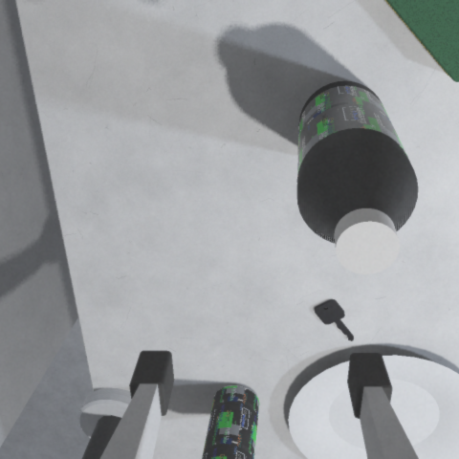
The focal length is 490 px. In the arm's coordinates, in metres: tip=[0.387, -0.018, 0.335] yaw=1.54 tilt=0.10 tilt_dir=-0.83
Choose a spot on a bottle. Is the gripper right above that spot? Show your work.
Bottle: at (354, 176)
Where the gripper would land: (286, 114)
Gap right in the picture ~ 0.040 m
Gap up in the picture ~ 0.014 m (as if seen from straight overhead; perspective puts the point's pixel below the landing spot)
Picture right, in the arm's axes = (cos(yaw), sin(yaw)) = (cos(1.54), sin(1.54)) = (0.031, 1.000)
Picture up, in the arm's axes = (-sin(yaw), cos(yaw)) = (-1.000, 0.031)
Move = gap right * picture right + gap up * picture up = 0.040 * (0.031, 1.000) + 0.014 * (-1.000, 0.031) = (-0.013, 0.040) m
Goal = tip + move = (0.387, -0.018) + (-0.013, 0.040) = (0.374, 0.022) m
Length of the move = sqrt((-0.013)**2 + 0.040**2) = 0.042 m
Lined up (within 0.02 m)? 0.042 >= 0.02, so no
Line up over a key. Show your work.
Key: at (333, 316)
Where the gripper would land: (286, 114)
Gap right in the picture ~ 0.053 m
Gap up in the picture ~ -0.203 m
Picture right, in the arm's axes = (cos(yaw), sin(yaw)) = (cos(1.54), sin(1.54)) = (0.031, 1.000)
Picture up, in the arm's axes = (-sin(yaw), cos(yaw)) = (-1.000, 0.031)
Move = gap right * picture right + gap up * picture up = 0.053 * (0.031, 1.000) + (-0.203) * (-1.000, 0.031) = (0.205, 0.047) m
Goal = tip + move = (0.387, -0.018) + (0.205, 0.047) = (0.592, 0.029) m
Length of the move = sqrt(0.205**2 + 0.047**2) = 0.210 m
Lined up to begin with (within 0.02 m)? 0.210 >= 0.02, so no
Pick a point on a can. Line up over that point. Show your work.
Can: at (232, 425)
Where the gripper would land: (286, 114)
Gap right in the picture ~ -0.042 m
Gap up in the picture ~ -0.312 m
Picture right, in the arm's axes = (cos(yaw), sin(yaw)) = (cos(1.54), sin(1.54)) = (0.031, 1.000)
Picture up, in the arm's axes = (-sin(yaw), cos(yaw)) = (-1.000, 0.031)
Move = gap right * picture right + gap up * picture up = -0.042 * (0.031, 1.000) + (-0.312) * (-1.000, 0.031) = (0.311, -0.052) m
Goal = tip + move = (0.387, -0.018) + (0.311, -0.052) = (0.698, -0.070) m
Length of the move = sqrt(0.311**2 + (-0.052)**2) = 0.315 m
Lined up to begin with (within 0.02 m)? 0.315 >= 0.02, so no
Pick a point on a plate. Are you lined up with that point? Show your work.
Plate: at (418, 402)
Where the gripper would land: (286, 114)
Gap right in the picture ~ 0.156 m
Gap up in the picture ~ -0.318 m
Picture right, in the arm's axes = (cos(yaw), sin(yaw)) = (cos(1.54), sin(1.54)) = (0.031, 1.000)
Picture up, in the arm's axes = (-sin(yaw), cos(yaw)) = (-1.000, 0.031)
Move = gap right * picture right + gap up * picture up = 0.156 * (0.031, 1.000) + (-0.318) * (-1.000, 0.031) = (0.323, 0.146) m
Goal = tip + move = (0.387, -0.018) + (0.323, 0.146) = (0.710, 0.128) m
Length of the move = sqrt(0.323**2 + 0.146**2) = 0.354 m
Lined up (within 0.02 m)? 0.354 >= 0.02, so no
